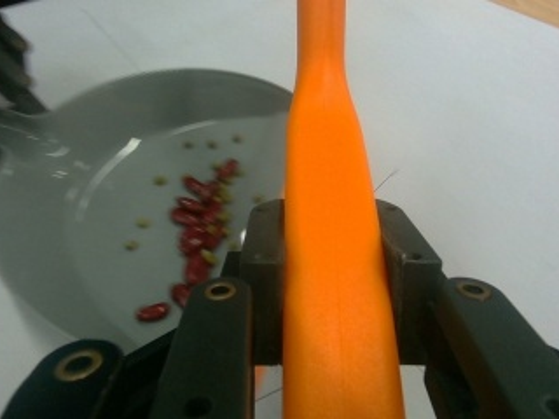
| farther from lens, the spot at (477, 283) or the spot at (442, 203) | The spot at (442, 203). |
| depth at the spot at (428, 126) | 24 centimeters. |
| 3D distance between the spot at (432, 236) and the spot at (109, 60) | 27 centimeters. |
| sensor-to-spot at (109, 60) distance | 30 centimeters. |
